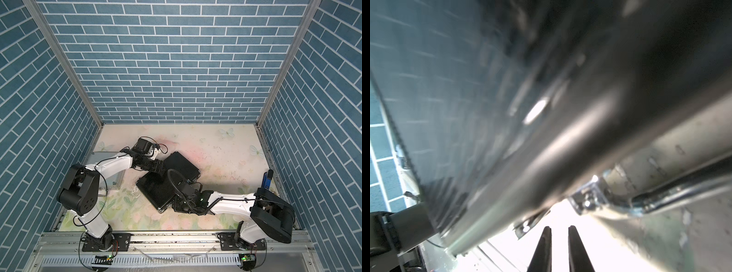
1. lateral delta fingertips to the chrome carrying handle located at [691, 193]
Taken left-right from the claw, the chrome carrying handle located at [691, 193] is located 0.063 metres to the right.
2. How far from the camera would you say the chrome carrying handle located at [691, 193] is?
The chrome carrying handle located at [691, 193] has a depth from the camera of 0.071 metres.
